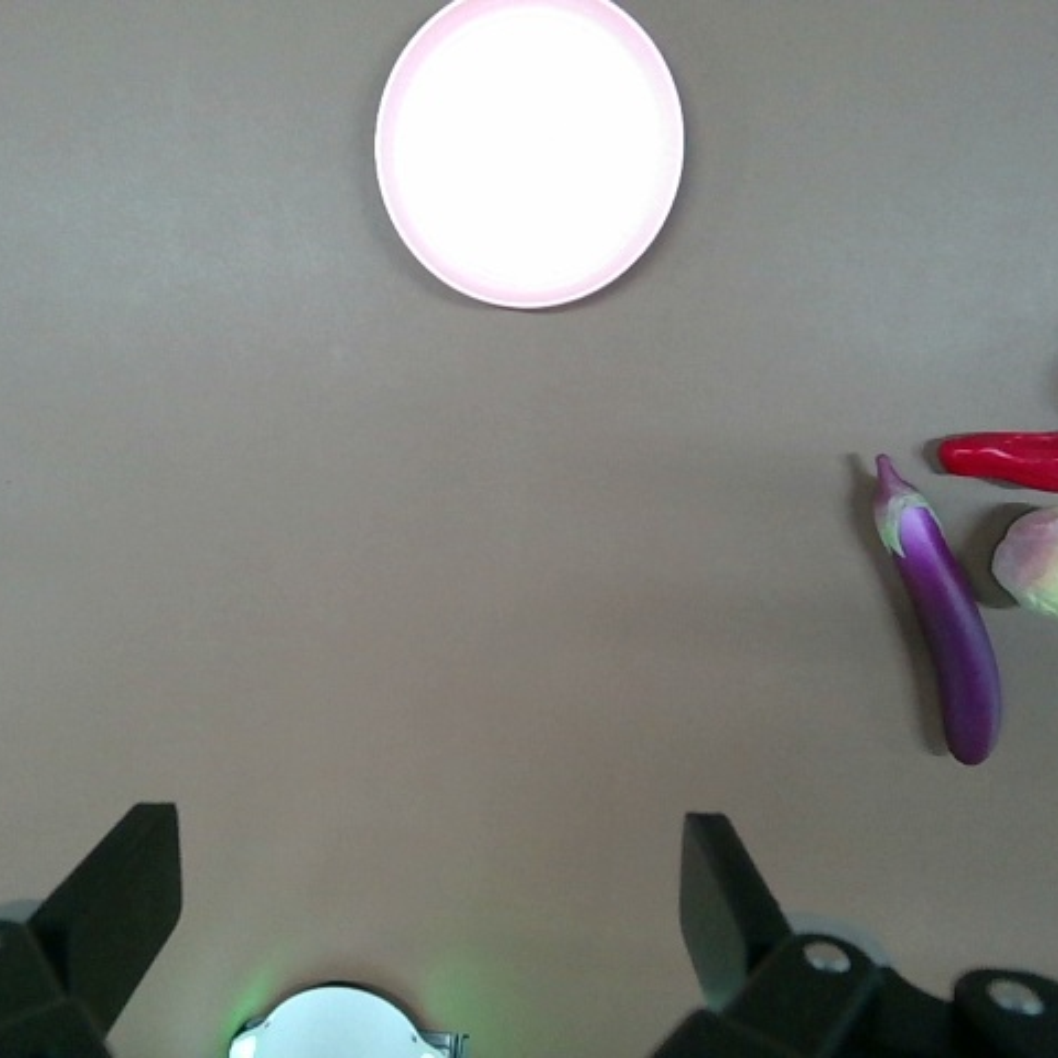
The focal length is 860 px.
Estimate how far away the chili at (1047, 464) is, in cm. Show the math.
Physical span ≈ 3.9 cm
Edge pixels: (1046, 434), (1049, 491)
Span in the image = √((1049 - 1046)² + (491 - 434)²) = 57 px
Depth = focal length × physical span / span in the image = 860 × 3.9 / 57 = 58.8 cm
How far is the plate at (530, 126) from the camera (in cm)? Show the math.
Physical span ≈ 20.0 cm
Edge pixels: (375, 154), (682, 154)
Span in the image = 682 - 375 = 307 px
Depth = focal length × physical span / span in the image = 860 × 20.0 / 307 = 56.0 cm
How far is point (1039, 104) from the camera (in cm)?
55.9
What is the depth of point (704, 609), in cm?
64.3
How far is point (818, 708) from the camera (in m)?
0.659
